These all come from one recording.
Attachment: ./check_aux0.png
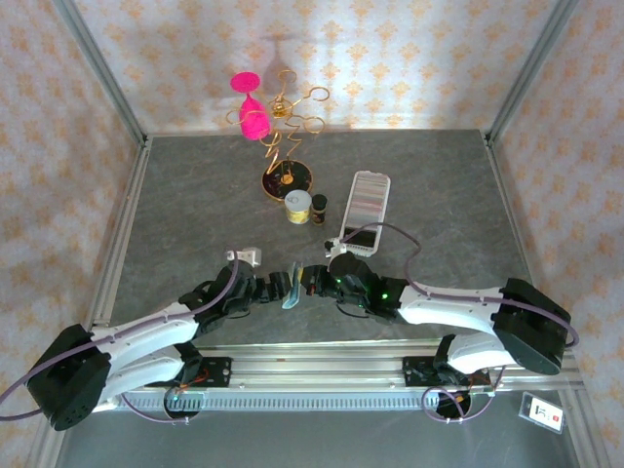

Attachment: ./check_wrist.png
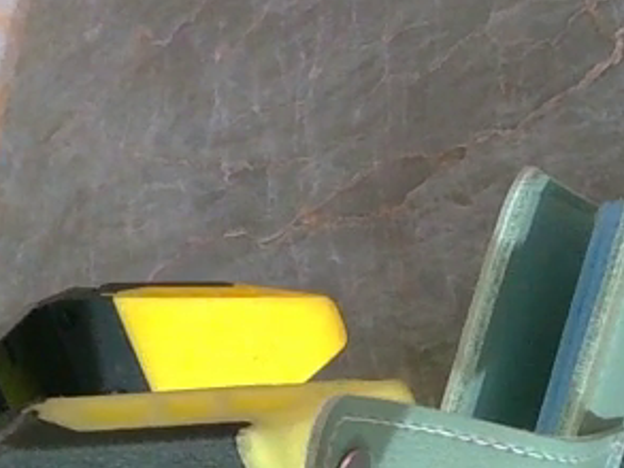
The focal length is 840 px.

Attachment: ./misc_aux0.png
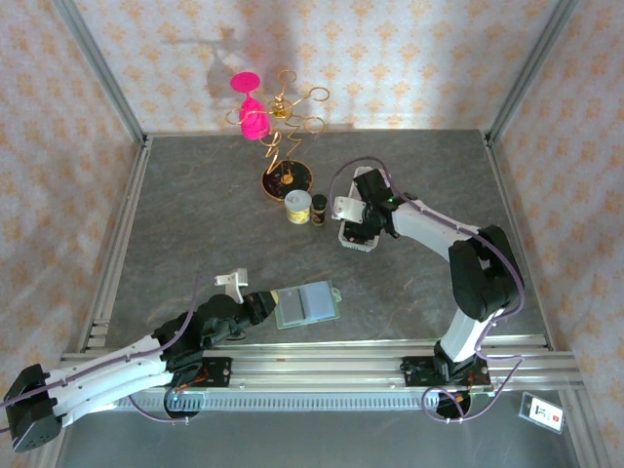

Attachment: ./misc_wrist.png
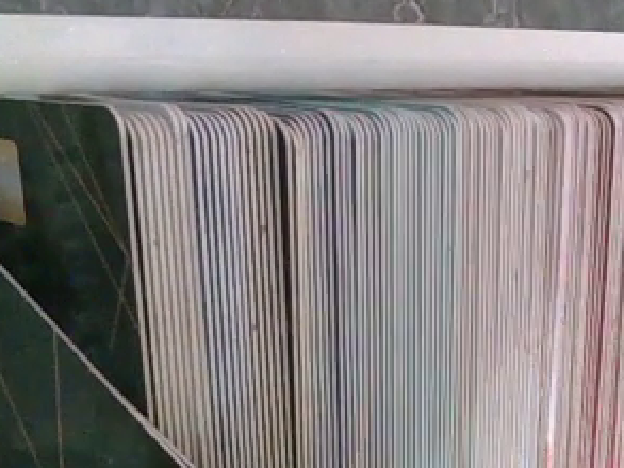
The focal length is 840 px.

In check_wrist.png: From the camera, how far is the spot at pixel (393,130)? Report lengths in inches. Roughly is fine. around 11in
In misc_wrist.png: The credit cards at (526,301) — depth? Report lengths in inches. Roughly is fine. around 5in
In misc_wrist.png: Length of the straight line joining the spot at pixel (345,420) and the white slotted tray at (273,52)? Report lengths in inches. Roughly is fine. around 2in
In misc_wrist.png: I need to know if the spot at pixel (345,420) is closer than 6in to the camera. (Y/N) Y
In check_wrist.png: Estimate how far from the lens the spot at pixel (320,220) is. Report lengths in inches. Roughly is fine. around 11in
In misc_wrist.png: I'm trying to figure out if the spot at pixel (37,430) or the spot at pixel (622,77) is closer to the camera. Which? the spot at pixel (37,430)
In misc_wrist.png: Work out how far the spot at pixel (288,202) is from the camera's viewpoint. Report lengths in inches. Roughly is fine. around 4in
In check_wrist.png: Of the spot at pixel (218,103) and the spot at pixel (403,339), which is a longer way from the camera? the spot at pixel (218,103)
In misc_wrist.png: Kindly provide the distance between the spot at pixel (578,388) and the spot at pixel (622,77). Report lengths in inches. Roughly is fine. around 2in
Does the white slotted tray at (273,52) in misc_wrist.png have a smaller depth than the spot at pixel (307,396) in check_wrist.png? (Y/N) Y
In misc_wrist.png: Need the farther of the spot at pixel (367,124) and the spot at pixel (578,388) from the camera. the spot at pixel (578,388)
